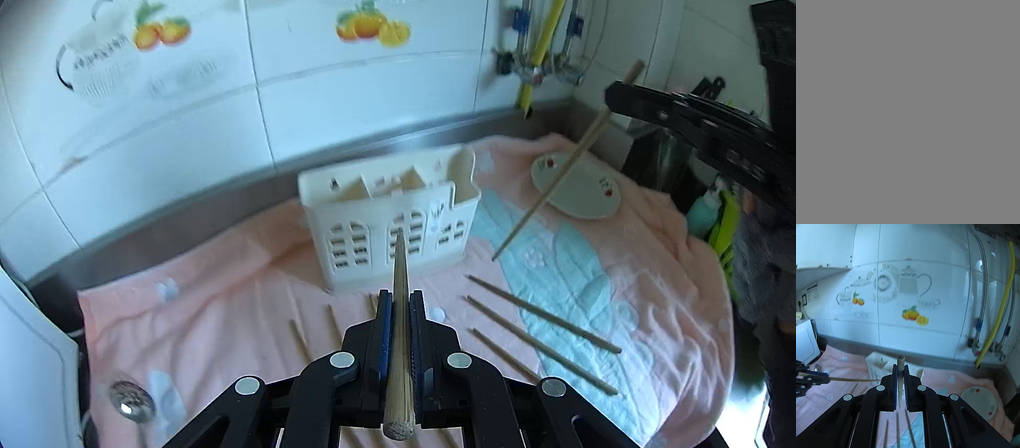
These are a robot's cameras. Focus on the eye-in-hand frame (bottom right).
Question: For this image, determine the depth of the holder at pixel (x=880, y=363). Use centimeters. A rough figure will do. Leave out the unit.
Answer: 37

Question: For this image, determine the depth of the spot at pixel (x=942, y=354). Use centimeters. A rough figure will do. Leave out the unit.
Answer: 42

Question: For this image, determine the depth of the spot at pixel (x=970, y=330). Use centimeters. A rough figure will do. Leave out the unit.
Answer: 35

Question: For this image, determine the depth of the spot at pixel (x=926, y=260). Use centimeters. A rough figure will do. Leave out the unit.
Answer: 29

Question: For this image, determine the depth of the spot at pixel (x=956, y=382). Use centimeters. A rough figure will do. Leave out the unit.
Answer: 41

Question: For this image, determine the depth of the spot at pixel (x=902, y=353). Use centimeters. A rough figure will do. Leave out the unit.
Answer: 44

